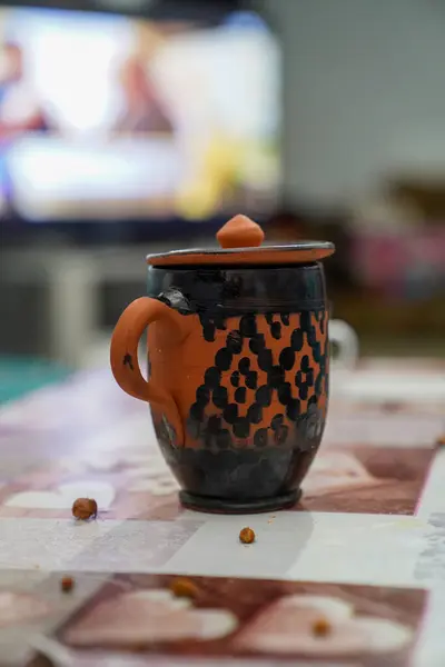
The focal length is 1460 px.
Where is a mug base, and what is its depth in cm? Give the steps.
Position in the image: (237, 504)
Opposite edges: (181, 504), (297, 501)
Apparent size = sqrt((297 - 181)**2 + (504 - 501)**2) = 116 px
Actual size ~ 5.2 cm
Depth = focal length * actual size / apparent size = 1460 * 5.2 / 116 = 65.4 cm
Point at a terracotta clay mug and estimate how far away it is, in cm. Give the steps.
Position in the image: (234, 367)
Opposite edges: (229, 220), (236, 511)
Apparent size = sqrt((236 - 229)**2 + (511 - 220)**2) = 291 px
Actual size ~ 13.0 cm
Depth = focal length * actual size / apparent size = 1460 * 13.0 / 291 = 65.2 cm
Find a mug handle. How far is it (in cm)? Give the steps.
Position in the image: (130, 355)
Opposite edges: (137, 299), (177, 444)
Apparent size = sqrt((177 - 137)**2 + (444 - 299)**2) = 150 px
Actual size ~ 6.5 cm
Depth = focal length * actual size / apparent size = 1460 * 6.5 / 150 = 63.3 cm
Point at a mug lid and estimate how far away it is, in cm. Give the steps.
Position in the image: (245, 248)
Opposite edges: (147, 257), (334, 246)
Apparent size = sqrt((334 - 147)**2 + (257 - 246)**2) = 187 px
Actual size ~ 8.4 cm
Depth = focal length * actual size / apparent size = 1460 * 8.4 / 187 = 65.6 cm
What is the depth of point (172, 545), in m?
0.610
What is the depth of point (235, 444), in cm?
64.8
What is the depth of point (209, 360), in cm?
64.7
